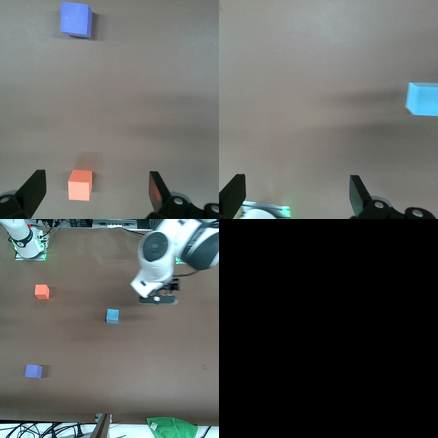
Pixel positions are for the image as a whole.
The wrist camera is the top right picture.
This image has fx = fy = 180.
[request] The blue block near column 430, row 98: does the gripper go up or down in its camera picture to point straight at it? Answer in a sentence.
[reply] In the gripper's camera frame, the direction toward the blue block near column 430, row 98 is up.
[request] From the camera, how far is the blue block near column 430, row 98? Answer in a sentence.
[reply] The camera depth at the blue block near column 430, row 98 is 360 millimetres.
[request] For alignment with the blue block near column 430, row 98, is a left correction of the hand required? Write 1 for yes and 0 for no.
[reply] 0
